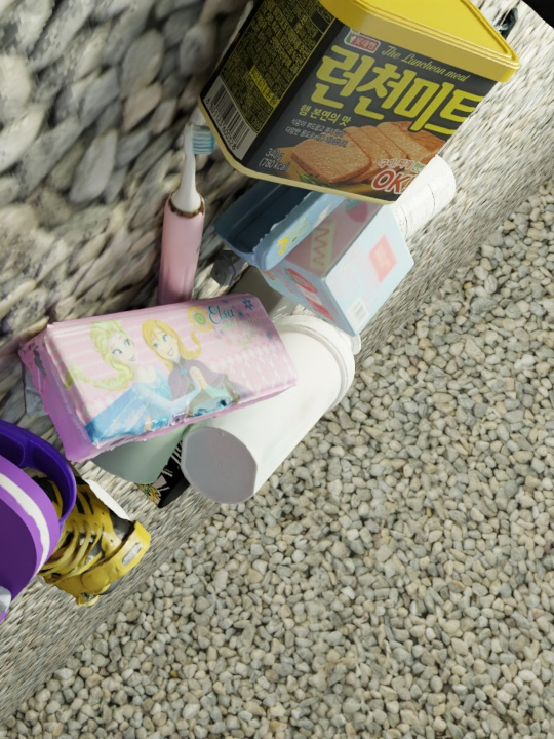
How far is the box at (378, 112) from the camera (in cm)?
63.6
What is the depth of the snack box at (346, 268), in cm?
71.1
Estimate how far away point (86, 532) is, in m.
0.961
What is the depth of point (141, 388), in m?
0.613
